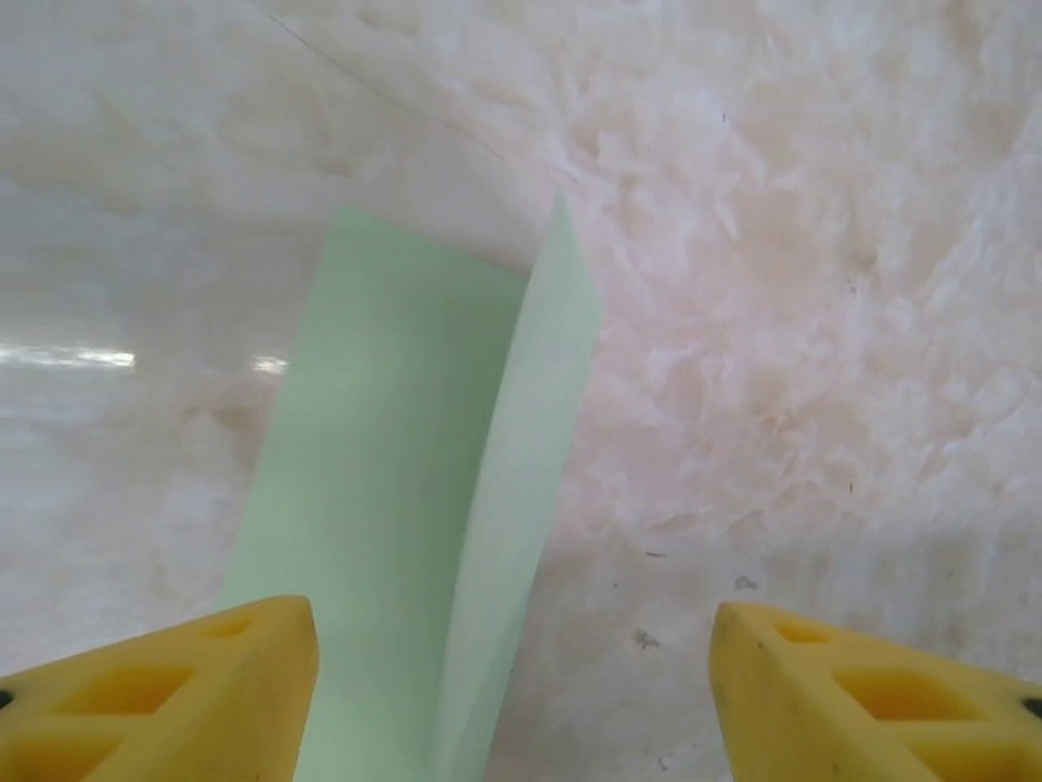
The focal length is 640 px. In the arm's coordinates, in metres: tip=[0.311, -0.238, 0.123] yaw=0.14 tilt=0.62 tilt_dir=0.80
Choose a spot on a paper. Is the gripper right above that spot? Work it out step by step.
Paper: at (391, 456)
Going straight down, the gripper lands at: (332, 481)
Gap right in the picture ≈ 0.018 m
Gap up in the picture ≈ 0.006 m
Picture right, in the arm's axes = (cos(yaw), sin(yaw)) = (cos(0.14), sin(0.14)) = (0.990, 0.140)
Picture up, in the arm's axes = (-sin(yaw), cos(yaw)) = (-0.140, 0.990)
Move = gap right * picture right + gap up * picture up = 0.018 * (0.990, 0.140) + 0.006 * (-0.140, 0.990) = (0.017, 0.008) m
New position = tip + move = (0.311, -0.238) + (0.017, 0.008) = (0.328, -0.230) m
Distance to move = sqrt(0.017^2 + 0.008^2) = 0.019 m
Lined up (within 0.02 m)? 0.019 < 0.02, so yes
